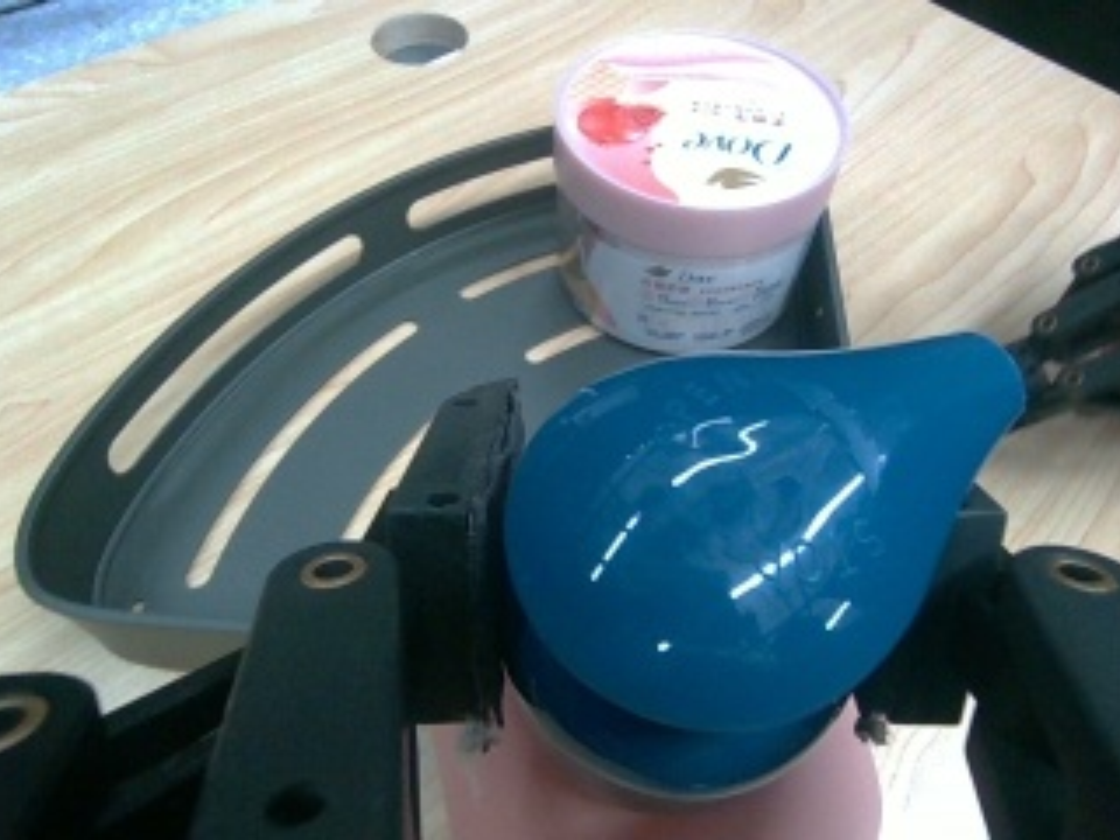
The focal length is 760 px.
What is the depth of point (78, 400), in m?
0.26
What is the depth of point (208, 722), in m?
0.07
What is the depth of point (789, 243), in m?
0.24
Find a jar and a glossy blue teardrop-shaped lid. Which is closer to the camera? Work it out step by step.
Jar: pixel (701, 127), depth: about 24.1 cm
Glossy blue teardrop-shaped lid: pixel (743, 481), depth: about 7.4 cm
Comparison: 7.4 < 24.1
Answer: glossy blue teardrop-shaped lid
